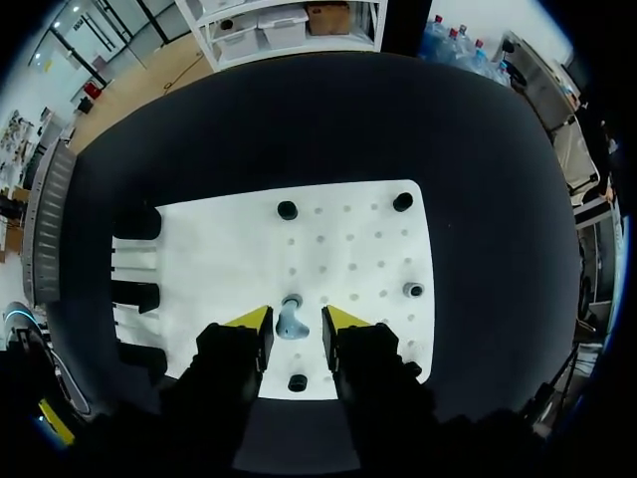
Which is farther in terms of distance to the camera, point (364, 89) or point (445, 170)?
point (364, 89)

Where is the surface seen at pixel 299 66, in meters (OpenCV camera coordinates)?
(-0.007, -0.187, 0.183)

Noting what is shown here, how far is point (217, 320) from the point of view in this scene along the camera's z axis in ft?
0.443

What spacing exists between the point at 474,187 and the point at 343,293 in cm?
14.8

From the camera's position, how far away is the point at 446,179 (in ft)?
0.471

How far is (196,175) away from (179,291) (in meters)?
0.100

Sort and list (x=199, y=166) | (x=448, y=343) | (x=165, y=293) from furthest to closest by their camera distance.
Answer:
(x=199, y=166) > (x=165, y=293) > (x=448, y=343)

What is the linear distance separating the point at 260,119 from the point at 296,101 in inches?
1.50

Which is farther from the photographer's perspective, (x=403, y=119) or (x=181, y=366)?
(x=403, y=119)

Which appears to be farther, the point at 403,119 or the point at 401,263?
the point at 403,119

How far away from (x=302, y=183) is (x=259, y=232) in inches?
1.87

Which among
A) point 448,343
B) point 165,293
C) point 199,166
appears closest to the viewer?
point 448,343

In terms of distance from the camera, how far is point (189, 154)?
0.171 metres

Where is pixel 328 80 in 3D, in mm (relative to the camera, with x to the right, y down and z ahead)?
(24, -155, 173)

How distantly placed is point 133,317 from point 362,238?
0.714 feet

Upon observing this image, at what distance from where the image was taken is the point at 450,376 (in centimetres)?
11.3

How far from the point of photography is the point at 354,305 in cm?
12.9

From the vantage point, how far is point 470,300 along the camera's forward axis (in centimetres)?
12.4

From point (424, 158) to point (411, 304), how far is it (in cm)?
11.6

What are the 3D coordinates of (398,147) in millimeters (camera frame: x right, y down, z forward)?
(77, -70, 152)

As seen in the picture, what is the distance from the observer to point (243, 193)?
150 millimetres

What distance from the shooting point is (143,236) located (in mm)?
136

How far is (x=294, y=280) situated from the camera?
0.136 metres
